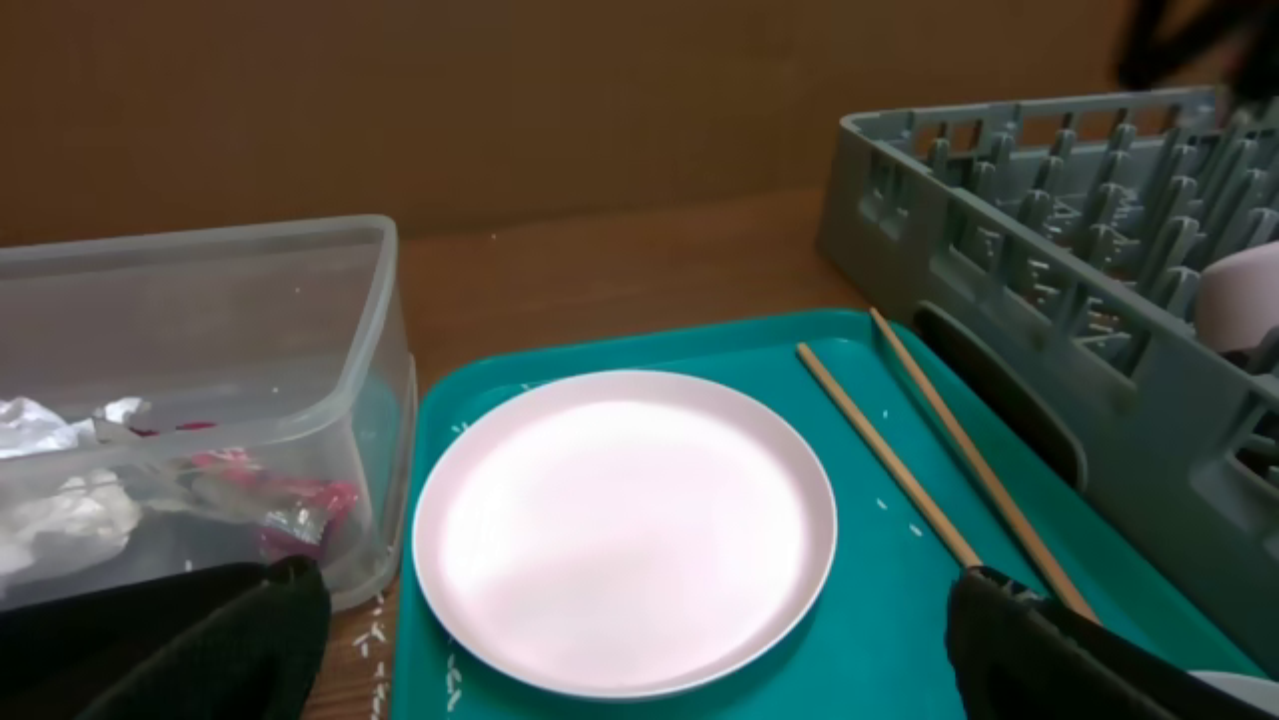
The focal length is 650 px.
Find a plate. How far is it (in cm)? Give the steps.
Location: (624, 525)
Endpoints: (412, 535), (836, 535)
Size in the image = 836 − 412 = 424 px
Actual size ≈ 18.0 cm
Depth = focal length × actual size / size in the image = 650 × 18.0 / 424 = 27.6 cm
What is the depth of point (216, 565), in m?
0.24
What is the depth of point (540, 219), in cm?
60.2
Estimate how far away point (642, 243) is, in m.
0.56
